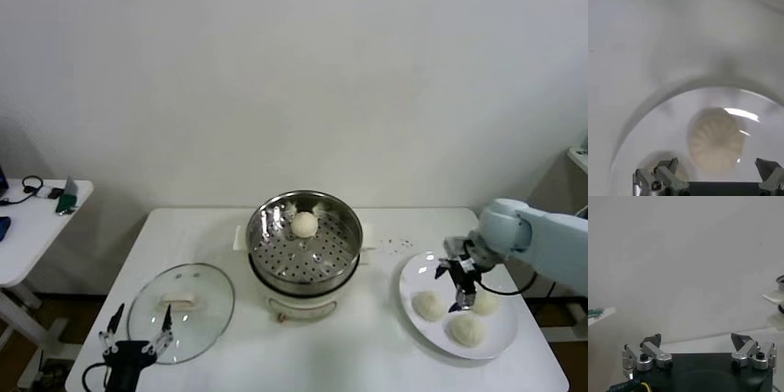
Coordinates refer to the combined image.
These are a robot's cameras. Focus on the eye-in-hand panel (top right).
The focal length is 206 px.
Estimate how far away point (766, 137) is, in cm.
31.1
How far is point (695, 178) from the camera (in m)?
0.31
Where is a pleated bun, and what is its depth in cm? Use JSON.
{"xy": [716, 139], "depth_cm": 30.8}
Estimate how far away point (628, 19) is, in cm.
30.3
